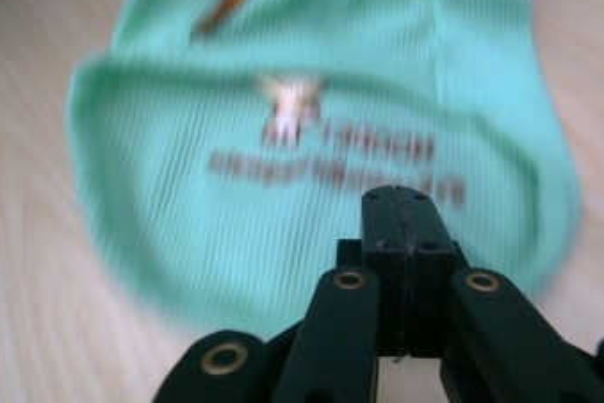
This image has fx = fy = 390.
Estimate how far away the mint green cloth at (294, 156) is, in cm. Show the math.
Real size: about 19.7 cm
Endpoints: (72, 156), (569, 156)
Apparent size = 569 - 72 = 497 px
Depth = focal length * real size / apparent size = 390 * 19.7 / 497 = 15.5 cm
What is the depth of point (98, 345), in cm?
12.5
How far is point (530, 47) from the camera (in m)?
0.170
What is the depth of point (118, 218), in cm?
14.4
